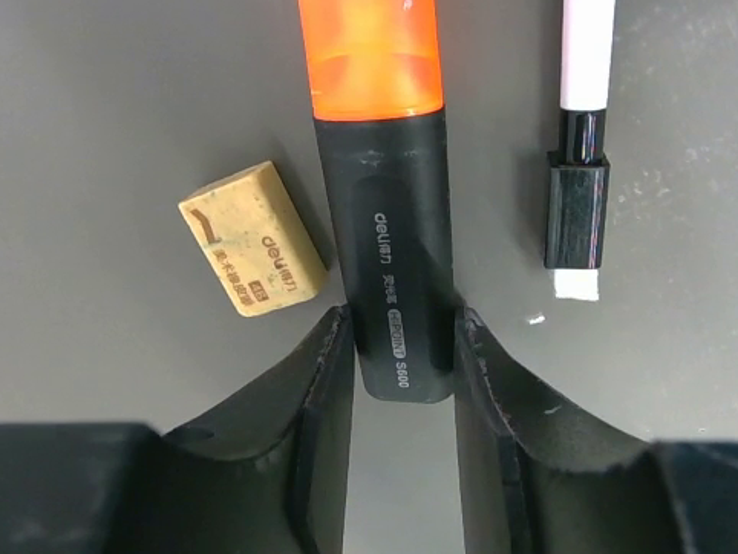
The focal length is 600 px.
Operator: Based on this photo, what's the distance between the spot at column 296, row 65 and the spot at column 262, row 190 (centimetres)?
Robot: Roughly 2.8 centimetres
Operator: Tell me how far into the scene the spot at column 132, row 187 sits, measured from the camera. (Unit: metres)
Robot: Roughly 0.153 metres
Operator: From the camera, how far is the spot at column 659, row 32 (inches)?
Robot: Roughly 4.4 inches
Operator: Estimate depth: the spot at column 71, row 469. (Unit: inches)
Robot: Roughly 1.4 inches
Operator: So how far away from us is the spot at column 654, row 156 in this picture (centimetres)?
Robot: Roughly 12.2 centimetres
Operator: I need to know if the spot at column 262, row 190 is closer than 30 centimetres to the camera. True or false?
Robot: True
